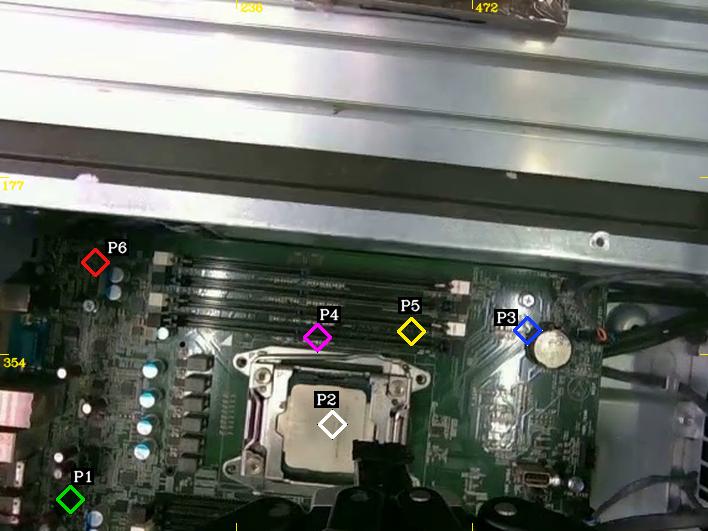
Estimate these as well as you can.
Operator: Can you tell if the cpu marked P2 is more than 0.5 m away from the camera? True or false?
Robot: False
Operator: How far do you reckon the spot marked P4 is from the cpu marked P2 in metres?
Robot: Just about 0.045 m.
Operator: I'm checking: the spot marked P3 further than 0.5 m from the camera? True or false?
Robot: False
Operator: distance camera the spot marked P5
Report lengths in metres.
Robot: It's 0.258 m away.
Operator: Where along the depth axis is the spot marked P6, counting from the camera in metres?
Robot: 0.259 m or so.
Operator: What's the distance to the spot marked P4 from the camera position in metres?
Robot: 0.256 m from the camera.
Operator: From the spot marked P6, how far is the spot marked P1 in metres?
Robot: Looks like 0.125 m.
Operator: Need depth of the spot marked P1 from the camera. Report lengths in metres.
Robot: About 0.249 m from the camera.
